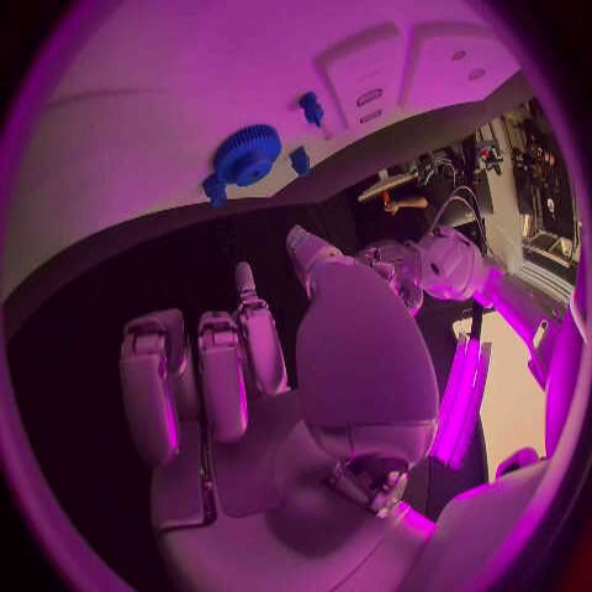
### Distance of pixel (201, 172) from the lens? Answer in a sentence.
Pixel (201, 172) sits about 115 mm away.

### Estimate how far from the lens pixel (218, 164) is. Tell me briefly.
About 107 mm from the camera.

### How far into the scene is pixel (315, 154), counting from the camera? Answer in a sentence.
It's roughly 190 mm from the lens.

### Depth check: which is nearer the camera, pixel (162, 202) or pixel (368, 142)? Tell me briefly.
Pixel (162, 202), I think.

